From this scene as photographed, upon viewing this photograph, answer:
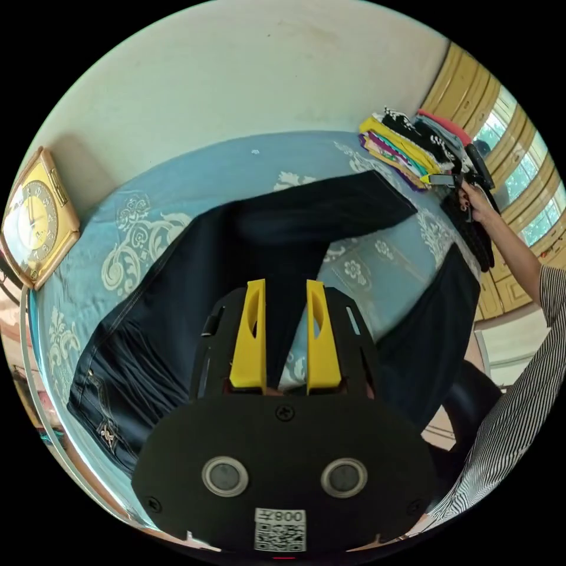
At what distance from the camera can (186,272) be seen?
29.1cm

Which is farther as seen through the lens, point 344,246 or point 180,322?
point 344,246

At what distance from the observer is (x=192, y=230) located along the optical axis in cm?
32.2

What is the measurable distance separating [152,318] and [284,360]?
0.261m

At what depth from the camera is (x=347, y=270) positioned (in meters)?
0.360

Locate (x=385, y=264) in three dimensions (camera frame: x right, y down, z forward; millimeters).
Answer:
(260, -63, 384)

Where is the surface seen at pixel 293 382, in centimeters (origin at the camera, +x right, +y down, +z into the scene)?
(1.5, 16.9, 26.9)

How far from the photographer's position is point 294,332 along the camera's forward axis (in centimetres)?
29.4

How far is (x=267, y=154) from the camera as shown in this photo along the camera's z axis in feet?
1.548

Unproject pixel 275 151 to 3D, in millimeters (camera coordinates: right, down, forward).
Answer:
(-39, -505, 485)

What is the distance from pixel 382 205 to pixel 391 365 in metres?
0.479

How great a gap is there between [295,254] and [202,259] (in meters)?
0.189

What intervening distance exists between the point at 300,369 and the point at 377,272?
0.286 metres

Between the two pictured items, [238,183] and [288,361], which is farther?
[238,183]

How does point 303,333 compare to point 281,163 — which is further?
point 281,163

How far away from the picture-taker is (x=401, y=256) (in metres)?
0.405

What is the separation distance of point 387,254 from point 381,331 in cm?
21.4

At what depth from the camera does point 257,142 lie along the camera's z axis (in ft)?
1.622

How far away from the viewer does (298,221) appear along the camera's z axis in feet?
1.180

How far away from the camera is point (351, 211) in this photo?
0.411 m

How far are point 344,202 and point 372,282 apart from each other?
0.241 metres
